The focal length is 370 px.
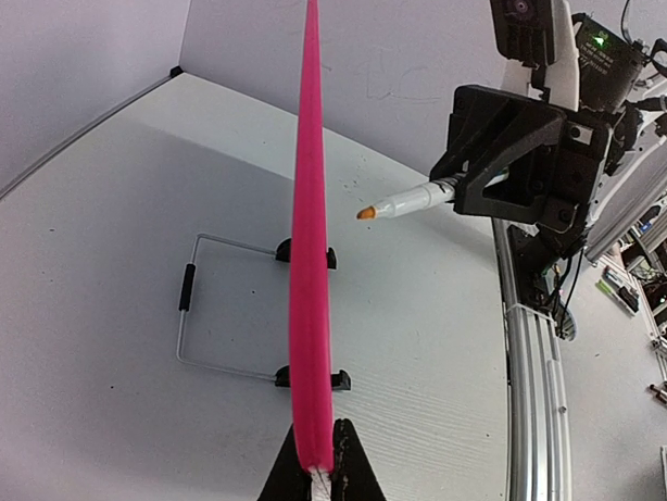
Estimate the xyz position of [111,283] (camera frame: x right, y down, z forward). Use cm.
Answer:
(-23.4, 3.5, 34.1)

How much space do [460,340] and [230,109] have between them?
0.549 metres

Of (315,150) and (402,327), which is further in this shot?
(402,327)

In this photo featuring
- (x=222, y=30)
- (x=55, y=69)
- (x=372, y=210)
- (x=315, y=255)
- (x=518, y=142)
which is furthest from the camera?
(x=222, y=30)

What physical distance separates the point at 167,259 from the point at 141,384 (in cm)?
14.8

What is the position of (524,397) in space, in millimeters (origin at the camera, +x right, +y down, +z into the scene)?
(256, 197, 426)

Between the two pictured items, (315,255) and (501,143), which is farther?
(501,143)

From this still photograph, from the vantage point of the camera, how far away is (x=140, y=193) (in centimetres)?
43.2

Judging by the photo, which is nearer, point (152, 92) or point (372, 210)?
point (372, 210)

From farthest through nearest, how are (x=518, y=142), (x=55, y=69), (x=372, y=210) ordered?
(x=55, y=69)
(x=518, y=142)
(x=372, y=210)

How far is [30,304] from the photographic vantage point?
286 millimetres

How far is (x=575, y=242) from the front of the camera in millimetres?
497

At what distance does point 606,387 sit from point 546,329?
174 millimetres

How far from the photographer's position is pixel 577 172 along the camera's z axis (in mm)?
178

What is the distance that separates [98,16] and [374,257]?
55.0 centimetres

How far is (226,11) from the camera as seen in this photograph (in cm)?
60.7

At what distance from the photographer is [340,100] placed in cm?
68.8

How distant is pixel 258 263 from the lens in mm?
429

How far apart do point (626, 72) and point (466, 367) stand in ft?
1.235

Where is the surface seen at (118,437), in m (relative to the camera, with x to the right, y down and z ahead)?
(-0.183, 0.161, 0.253)

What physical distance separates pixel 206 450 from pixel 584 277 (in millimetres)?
799

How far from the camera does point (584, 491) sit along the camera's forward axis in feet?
1.147

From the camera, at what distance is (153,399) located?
0.942 ft
